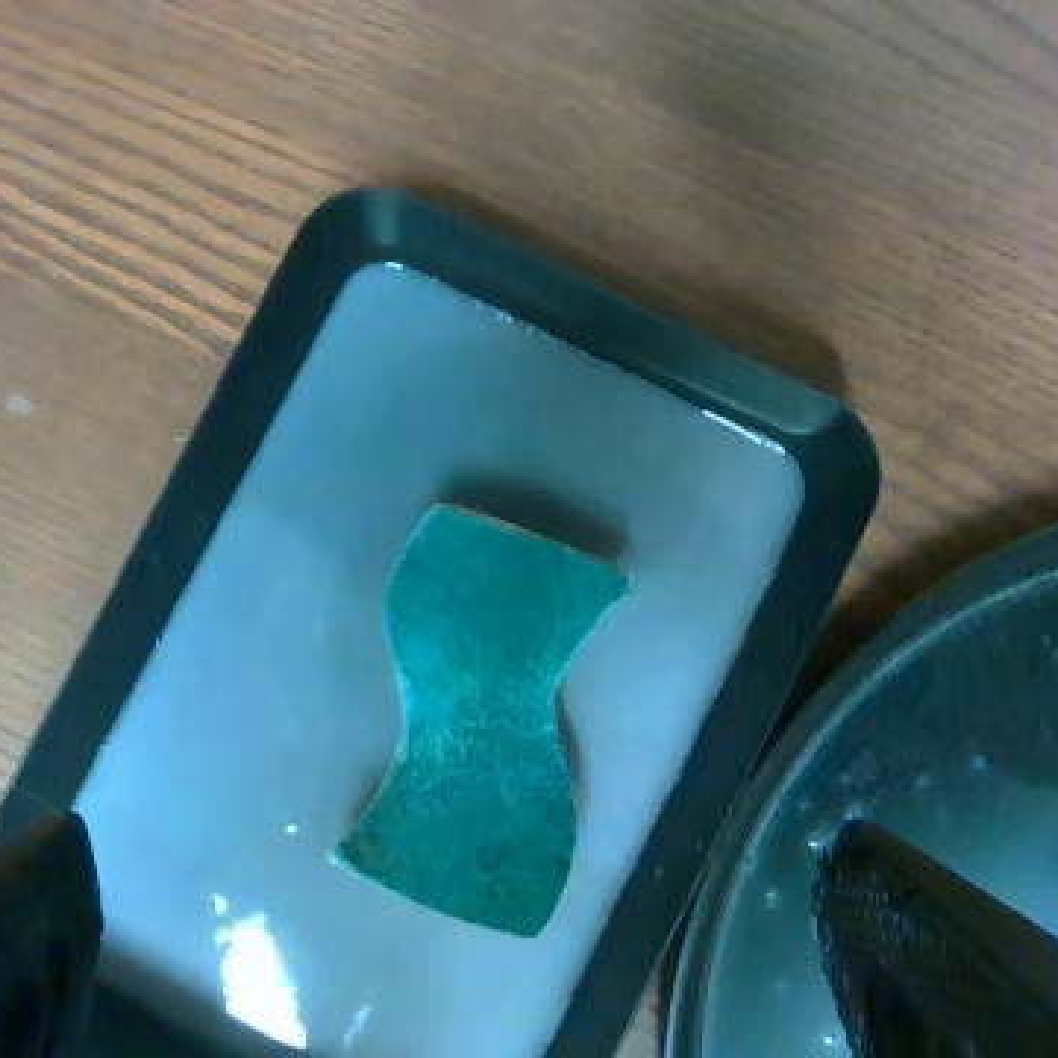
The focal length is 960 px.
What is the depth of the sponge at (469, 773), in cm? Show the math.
Physical size ≈ 11.1 cm
Edges: (442, 909), (520, 529)
Apparent size = √((520 − 442)² + (909 − 529)²) = 388 px
Distance = focal length × physical size ÷ apparent size = 960 × 11.1 ÷ 388 = 27.5 cm
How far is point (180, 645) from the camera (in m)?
0.31
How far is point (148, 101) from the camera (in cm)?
32.9
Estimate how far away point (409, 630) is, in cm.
28.4
